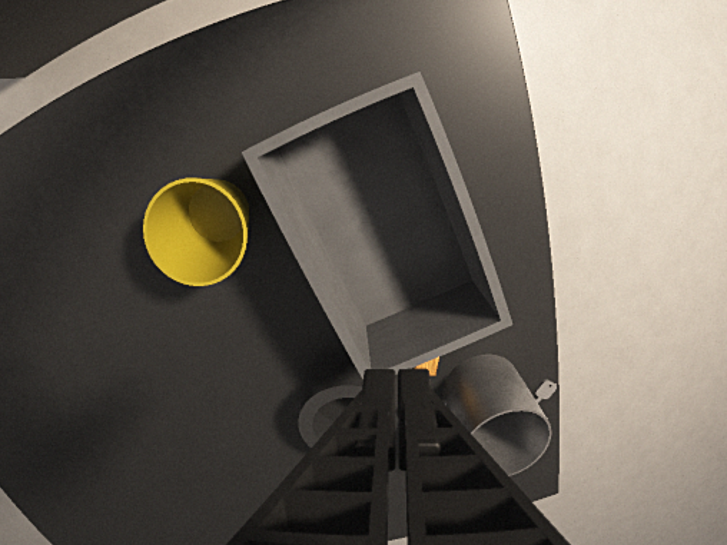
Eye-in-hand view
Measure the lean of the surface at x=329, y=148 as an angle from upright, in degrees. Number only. 90
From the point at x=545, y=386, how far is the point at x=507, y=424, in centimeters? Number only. 7
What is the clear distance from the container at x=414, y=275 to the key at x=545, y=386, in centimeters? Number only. 17
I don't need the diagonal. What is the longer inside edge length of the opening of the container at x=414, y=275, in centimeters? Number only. 20
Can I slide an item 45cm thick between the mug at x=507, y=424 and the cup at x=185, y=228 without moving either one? No
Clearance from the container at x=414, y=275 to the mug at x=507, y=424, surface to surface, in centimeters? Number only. 8
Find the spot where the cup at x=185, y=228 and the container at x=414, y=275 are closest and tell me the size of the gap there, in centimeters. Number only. 3
